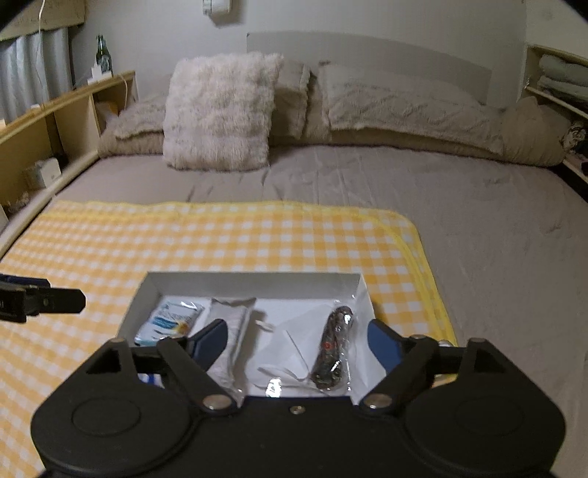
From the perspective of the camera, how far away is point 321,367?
11.70 inches

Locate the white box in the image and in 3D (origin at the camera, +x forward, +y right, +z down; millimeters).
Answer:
(254, 283), at (379, -65, 39)

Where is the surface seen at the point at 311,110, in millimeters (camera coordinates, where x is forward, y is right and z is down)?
(818, 36, -481)

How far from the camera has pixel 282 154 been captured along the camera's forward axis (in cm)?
80.4

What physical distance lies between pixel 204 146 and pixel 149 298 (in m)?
0.486

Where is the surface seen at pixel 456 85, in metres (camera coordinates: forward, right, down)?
(0.962, 0.746, -0.814)

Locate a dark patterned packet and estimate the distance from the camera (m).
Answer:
(333, 353), 0.310 m

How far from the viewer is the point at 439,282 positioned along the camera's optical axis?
1.375ft

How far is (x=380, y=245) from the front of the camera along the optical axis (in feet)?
1.593

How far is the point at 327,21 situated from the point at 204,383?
4.169 feet

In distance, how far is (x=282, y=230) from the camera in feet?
1.687

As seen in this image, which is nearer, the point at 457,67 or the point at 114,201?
the point at 114,201

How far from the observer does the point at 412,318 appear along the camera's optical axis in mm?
368

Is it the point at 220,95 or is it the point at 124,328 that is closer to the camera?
the point at 124,328

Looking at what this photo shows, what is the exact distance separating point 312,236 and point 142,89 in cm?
119.8

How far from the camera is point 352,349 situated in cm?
33.2

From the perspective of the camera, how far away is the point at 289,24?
833 mm

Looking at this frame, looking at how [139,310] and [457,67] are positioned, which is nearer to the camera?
[139,310]

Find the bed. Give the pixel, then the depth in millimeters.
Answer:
(478,221), 548 millimeters

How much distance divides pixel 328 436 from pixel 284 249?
1.431 ft
